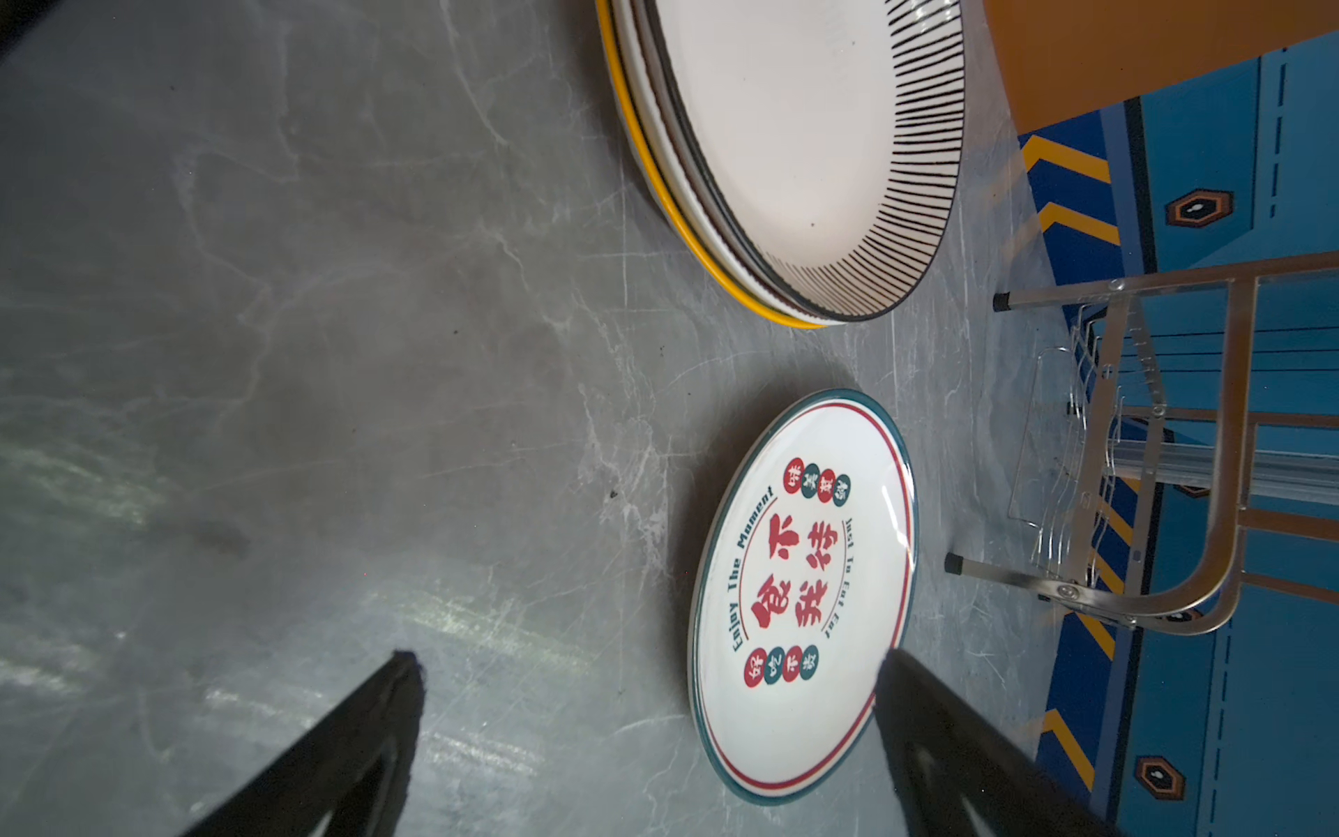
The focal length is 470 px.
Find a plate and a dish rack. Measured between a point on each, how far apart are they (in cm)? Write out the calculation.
Plate: pixel (802, 594), depth ≈ 25.6 cm
Dish rack: pixel (1076, 562), depth ≈ 33.7 cm
Difference across the image ≈ 22.3 cm
Depth difference = 33.7 - 25.6 = 8.1 cm
Straight-line distance = sqrt(difference across the image^2 + depth difference^2) = sqrt(22.3^2 + 8.1^2) = 23.7 cm
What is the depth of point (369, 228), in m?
0.133
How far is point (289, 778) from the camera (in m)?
0.062
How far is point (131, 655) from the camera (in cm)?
10.9
